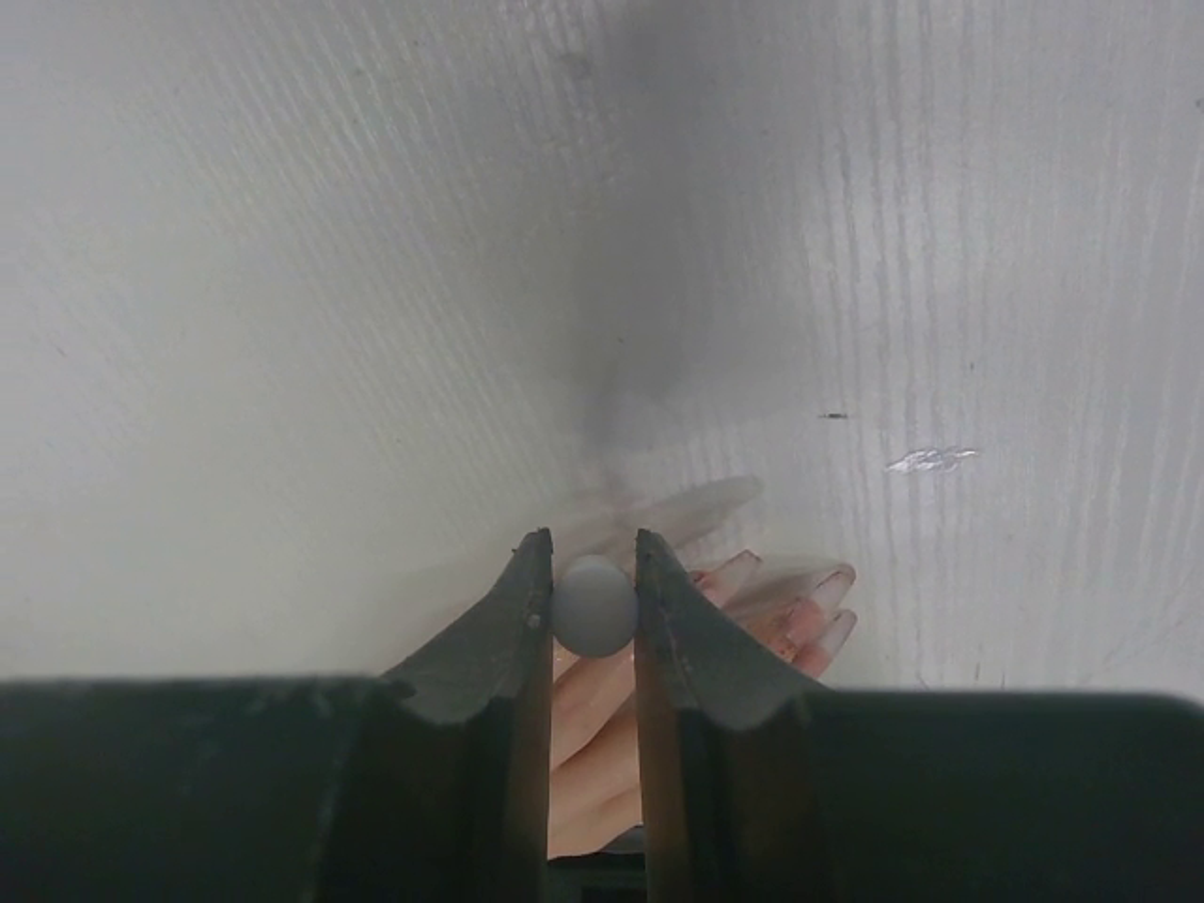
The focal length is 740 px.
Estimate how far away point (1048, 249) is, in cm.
12.6
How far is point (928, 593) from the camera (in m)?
0.18
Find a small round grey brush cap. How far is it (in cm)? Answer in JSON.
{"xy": [595, 606], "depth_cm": 12.2}
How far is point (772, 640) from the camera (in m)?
0.18
